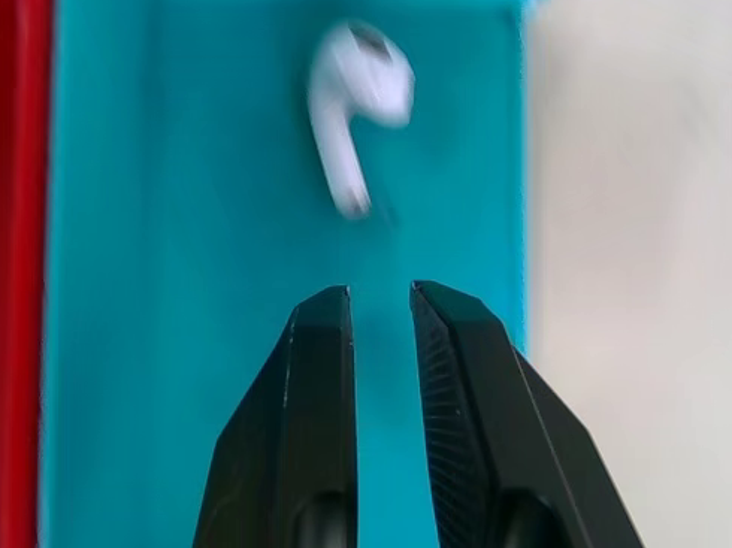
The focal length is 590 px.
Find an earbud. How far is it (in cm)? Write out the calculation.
Location: (362, 75)
Opposite edges: (328, 183), (382, 34)
Span in pixels = sqrt((382 - 328)^2 + (183 - 34)^2) = 158 px
True span ≈ 3.9 cm
Distance = focal length * true span / span in pixels = 590 * 3.9 / 158 = 14.6 cm
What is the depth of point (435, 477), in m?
0.08
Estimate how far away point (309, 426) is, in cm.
6.2
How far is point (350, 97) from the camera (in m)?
0.15
